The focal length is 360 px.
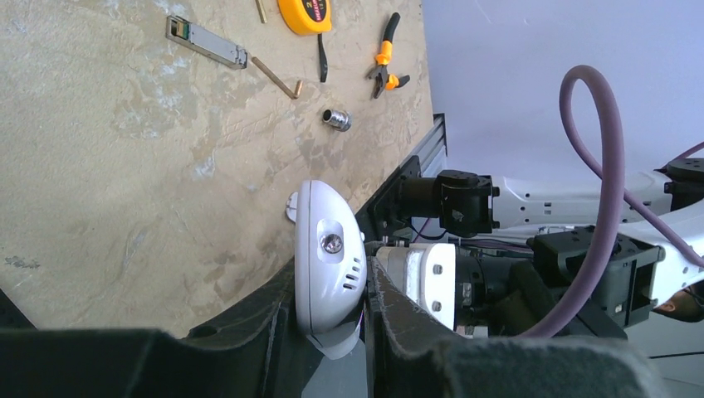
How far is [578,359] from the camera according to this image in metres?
0.034

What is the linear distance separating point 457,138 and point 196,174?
0.656 metres

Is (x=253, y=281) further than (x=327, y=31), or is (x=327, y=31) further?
(x=327, y=31)

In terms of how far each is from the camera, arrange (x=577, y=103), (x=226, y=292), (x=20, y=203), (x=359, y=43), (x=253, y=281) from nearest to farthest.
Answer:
1. (x=20, y=203)
2. (x=226, y=292)
3. (x=253, y=281)
4. (x=359, y=43)
5. (x=577, y=103)

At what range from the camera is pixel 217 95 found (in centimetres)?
25.8

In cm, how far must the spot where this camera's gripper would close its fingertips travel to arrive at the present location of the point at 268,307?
6.0

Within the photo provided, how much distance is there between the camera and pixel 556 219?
1.484 ft

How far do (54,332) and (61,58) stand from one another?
0.204 meters

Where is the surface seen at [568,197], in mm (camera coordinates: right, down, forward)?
(267, -6, 449)

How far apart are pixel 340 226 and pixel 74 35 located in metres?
0.181

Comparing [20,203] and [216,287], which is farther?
[216,287]

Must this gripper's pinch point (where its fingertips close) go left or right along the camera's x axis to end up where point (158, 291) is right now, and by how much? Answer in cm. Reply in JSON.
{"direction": "left", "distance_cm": 11.8}

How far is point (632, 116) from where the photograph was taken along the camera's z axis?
0.637 metres

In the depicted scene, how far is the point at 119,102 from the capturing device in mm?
199

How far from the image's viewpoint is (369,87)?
469 millimetres

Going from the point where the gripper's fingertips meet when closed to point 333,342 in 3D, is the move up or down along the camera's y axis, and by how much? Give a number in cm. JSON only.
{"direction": "down", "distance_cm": 2.0}

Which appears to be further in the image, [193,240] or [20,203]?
[193,240]

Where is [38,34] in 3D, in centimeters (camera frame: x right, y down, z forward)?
(-15.0, -7.9, 16.6)

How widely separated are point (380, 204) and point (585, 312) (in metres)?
0.303

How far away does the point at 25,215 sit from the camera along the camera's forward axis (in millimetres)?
164

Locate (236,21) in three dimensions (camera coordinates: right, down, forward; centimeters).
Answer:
(-9.3, -13.8, 27.0)

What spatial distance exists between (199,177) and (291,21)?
0.167m

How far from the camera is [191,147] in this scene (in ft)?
0.788

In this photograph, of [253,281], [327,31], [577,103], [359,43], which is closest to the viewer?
[253,281]

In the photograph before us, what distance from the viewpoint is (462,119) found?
76.9 cm

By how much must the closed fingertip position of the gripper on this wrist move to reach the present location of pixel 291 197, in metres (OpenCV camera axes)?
(-0.054, -0.028, 0.186)

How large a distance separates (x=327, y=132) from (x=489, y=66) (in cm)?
46.6
